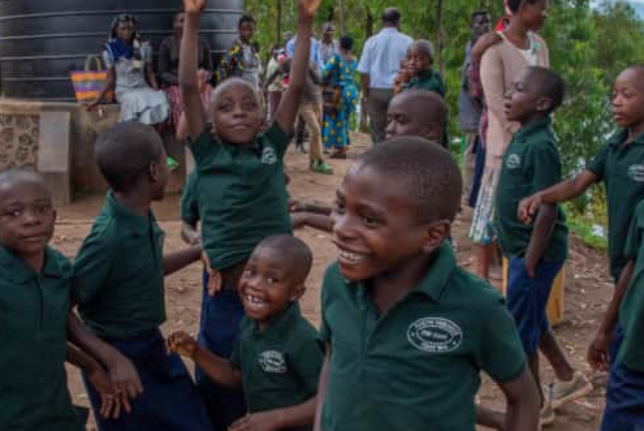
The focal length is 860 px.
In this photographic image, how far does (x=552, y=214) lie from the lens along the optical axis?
13.3 feet

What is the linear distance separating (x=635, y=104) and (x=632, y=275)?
3.17 ft

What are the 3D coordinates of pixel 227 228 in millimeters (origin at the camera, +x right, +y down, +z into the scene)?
(-406, 56, 3635)

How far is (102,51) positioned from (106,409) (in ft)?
23.7

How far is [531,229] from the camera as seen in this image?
14.5 feet

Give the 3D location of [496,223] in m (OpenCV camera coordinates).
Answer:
(0.89, 0.05, 4.59)

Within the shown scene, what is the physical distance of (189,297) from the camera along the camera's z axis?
6293 mm

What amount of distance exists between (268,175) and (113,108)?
612 cm

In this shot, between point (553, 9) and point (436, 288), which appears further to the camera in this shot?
point (553, 9)

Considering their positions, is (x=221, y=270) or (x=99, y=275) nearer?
(x=99, y=275)

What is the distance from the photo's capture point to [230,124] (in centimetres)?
360

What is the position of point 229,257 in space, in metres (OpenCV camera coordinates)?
(-0.39, 0.18, 3.62)

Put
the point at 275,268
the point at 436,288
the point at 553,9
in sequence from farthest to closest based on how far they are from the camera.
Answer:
the point at 553,9 > the point at 275,268 > the point at 436,288

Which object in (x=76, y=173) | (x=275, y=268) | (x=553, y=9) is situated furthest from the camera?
(x=553, y=9)

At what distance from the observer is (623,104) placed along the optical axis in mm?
3913

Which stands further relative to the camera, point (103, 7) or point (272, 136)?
point (103, 7)

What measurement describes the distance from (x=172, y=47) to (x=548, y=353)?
220 inches

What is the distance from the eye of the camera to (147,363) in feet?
9.92

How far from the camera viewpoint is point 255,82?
34.9 ft

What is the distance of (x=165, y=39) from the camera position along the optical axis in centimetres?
895

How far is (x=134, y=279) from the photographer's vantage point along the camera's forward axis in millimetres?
2945

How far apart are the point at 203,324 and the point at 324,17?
2413 cm

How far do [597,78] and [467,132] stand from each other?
26.0 meters
